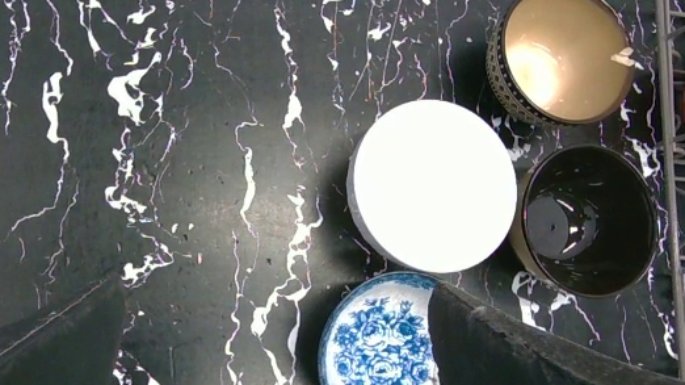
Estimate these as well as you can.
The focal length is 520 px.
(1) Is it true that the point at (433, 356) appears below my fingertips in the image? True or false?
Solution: True.
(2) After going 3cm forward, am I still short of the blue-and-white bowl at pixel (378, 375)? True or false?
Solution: True
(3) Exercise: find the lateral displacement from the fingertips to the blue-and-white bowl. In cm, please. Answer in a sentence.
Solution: Centering the tool tip on the blue-and-white bowl calls for a sideways translation of 7.3cm to the right.
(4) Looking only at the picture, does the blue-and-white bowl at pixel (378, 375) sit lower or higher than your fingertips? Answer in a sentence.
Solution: In the picture, the blue-and-white bowl at pixel (378, 375) appears lower than the fingertips.
